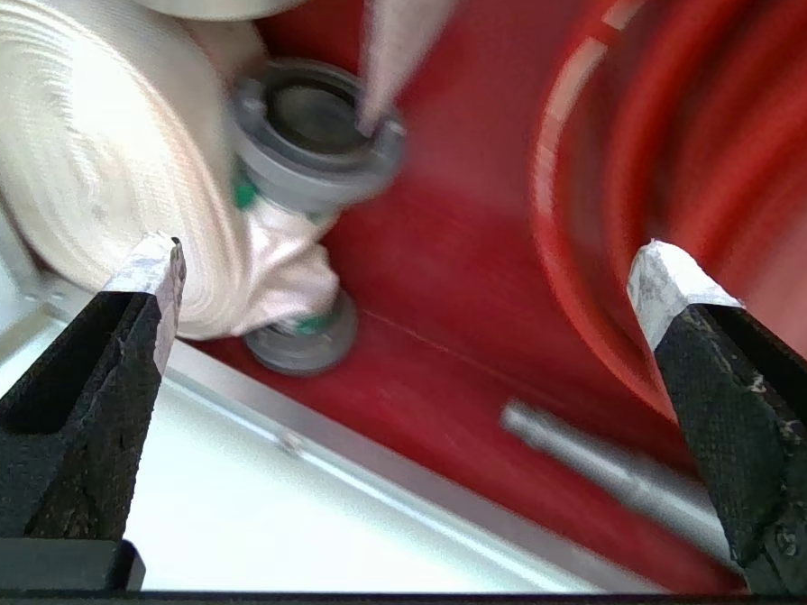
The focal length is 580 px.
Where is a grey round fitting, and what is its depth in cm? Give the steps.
Location: (319, 166)
Endpoints: (233, 136), (404, 136)
Size in the image = 404 - 233 = 171 px
Actual size ≈ 10.6 cm
Distance from the camera = focal length * actual size / size in the image = 580 * 10.6 / 171 = 36.0 cm
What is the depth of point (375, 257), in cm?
53.2
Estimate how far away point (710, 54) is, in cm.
24.0
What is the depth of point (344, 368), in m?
0.555
